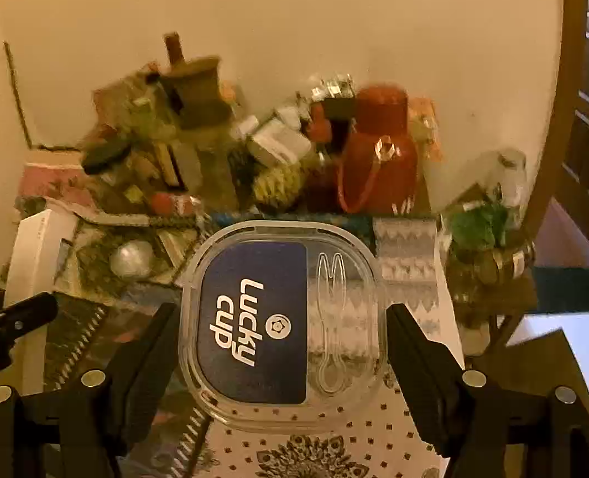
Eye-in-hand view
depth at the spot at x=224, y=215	50.4 cm
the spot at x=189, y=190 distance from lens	54.7 cm
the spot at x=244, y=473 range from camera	25.7 cm
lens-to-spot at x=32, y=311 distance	14.5 cm
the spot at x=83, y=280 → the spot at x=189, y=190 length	23.5 cm
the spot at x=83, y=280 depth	46.8 cm
